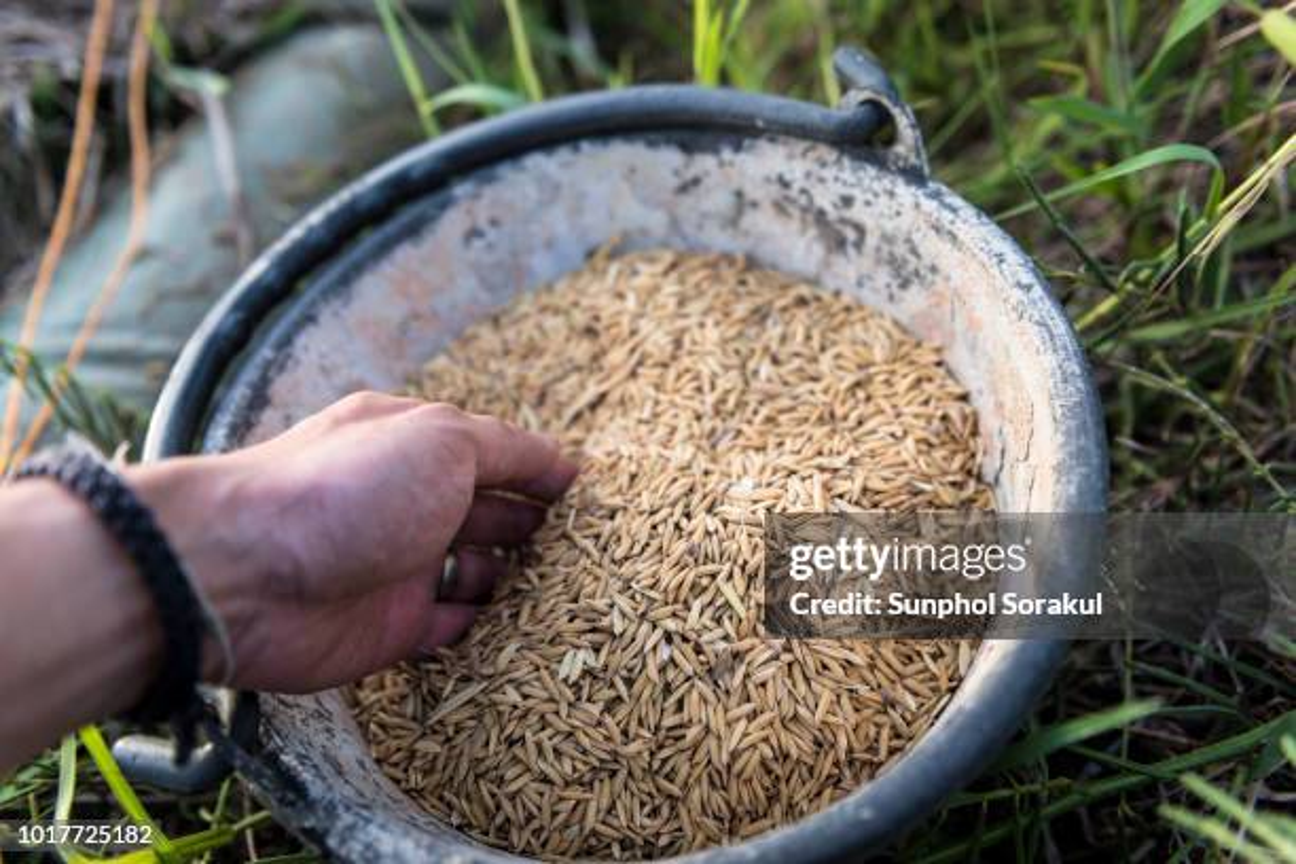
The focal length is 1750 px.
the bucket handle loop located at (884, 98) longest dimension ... 0.05 m
